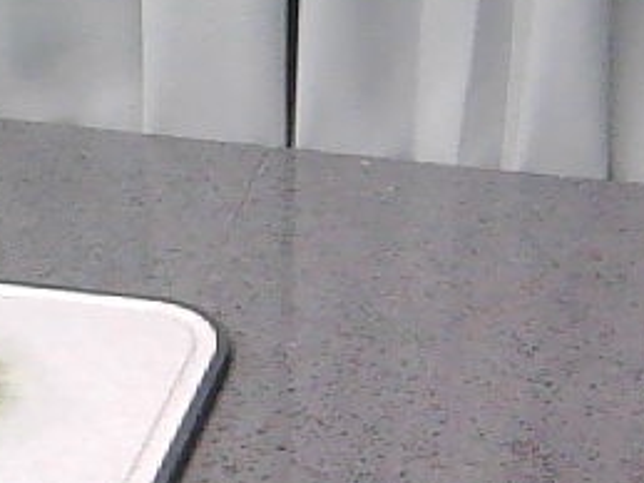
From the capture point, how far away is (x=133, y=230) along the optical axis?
66.7cm

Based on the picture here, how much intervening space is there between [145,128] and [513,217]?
0.783ft

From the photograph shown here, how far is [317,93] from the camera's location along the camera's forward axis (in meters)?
0.75

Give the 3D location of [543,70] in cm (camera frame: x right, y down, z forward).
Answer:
(13.0, -10.1, 72.2)

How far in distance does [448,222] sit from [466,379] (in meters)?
0.16

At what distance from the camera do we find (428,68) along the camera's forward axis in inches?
29.30

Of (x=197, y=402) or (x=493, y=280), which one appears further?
(x=493, y=280)

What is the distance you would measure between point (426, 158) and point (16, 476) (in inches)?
14.66

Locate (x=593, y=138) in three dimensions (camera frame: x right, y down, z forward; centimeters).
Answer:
(16.5, -6.4, 74.2)

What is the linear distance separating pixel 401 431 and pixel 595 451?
0.272ft

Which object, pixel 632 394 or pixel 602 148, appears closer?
pixel 632 394

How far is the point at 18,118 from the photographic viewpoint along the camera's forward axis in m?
0.79

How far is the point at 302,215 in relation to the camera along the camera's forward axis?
0.69 metres

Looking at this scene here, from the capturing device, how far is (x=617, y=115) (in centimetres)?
74.0

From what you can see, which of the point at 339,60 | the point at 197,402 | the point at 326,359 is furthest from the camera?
the point at 339,60

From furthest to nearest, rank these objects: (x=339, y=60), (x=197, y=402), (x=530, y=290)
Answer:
(x=339, y=60) → (x=530, y=290) → (x=197, y=402)

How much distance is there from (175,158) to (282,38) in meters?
0.10

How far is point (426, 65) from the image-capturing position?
2.442ft

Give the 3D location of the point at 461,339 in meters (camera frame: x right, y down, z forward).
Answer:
(0.066, 0.047, 0.583)

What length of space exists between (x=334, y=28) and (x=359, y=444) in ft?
1.00

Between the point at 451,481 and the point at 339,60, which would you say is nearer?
the point at 451,481

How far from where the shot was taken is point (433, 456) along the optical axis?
0.50m

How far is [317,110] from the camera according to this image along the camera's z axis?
76.1 cm
